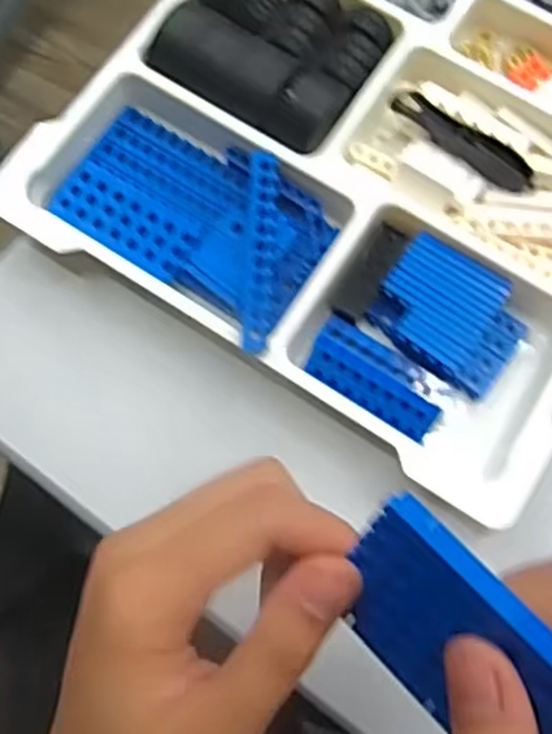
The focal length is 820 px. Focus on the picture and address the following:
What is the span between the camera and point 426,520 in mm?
206

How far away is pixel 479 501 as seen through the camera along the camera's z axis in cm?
33.7

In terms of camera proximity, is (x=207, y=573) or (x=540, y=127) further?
(x=540, y=127)

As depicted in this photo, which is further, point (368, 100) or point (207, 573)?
point (368, 100)

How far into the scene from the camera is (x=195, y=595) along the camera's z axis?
0.227 metres

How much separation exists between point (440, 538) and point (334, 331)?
6.87 inches

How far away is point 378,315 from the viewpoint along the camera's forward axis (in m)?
0.368

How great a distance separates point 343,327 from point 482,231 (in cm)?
7.8

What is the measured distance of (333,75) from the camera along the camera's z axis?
1.231 ft

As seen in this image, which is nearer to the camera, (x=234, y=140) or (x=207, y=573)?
(x=207, y=573)

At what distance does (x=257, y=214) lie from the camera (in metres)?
0.358

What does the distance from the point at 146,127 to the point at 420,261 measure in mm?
150

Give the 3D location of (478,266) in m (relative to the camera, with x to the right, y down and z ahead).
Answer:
(0.092, -0.046, 0.362)

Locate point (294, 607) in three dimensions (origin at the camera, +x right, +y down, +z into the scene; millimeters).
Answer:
(5, 62, 220)

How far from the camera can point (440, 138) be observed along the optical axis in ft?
1.246

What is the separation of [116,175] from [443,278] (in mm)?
161

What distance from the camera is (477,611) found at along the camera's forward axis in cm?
19.7

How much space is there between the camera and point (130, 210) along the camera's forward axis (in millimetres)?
379

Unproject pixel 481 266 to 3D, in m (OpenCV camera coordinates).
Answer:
(0.093, -0.046, 0.361)

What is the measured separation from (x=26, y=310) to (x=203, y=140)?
0.116 metres

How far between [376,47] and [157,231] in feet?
0.459
